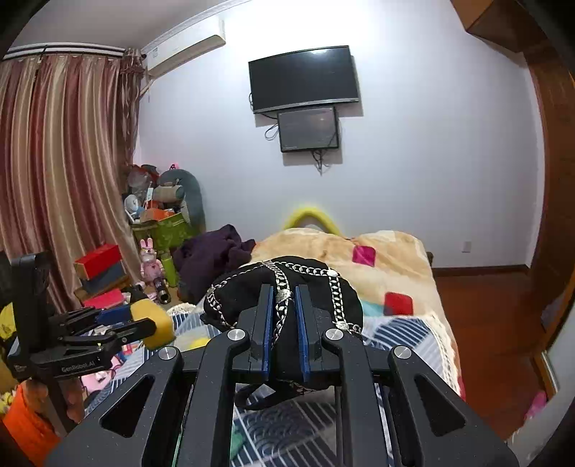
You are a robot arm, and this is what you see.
How much distance separates the camera from the spot at <128, 284>? -> 41.0 inches
Compare the spot at <331, 329> with the spot at <284, 61>: which one is closer to the camera? -> the spot at <331, 329>
Tell me the distance from the viewpoint to the spot at <285, 363>. -> 3.5 inches
